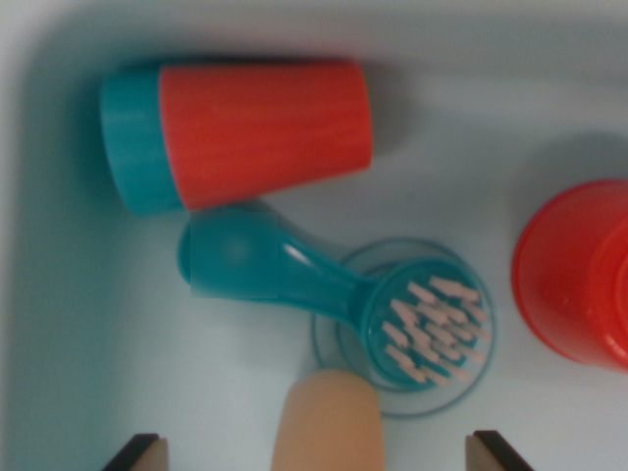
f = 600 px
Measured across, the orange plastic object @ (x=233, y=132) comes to 1.3 inches.
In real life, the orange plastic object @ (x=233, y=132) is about 2.2 inches long.
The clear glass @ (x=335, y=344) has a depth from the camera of 7.7 inches.
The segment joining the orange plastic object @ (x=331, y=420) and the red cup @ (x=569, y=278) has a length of 2.9 inches.
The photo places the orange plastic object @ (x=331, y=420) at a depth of 6.1 inches.
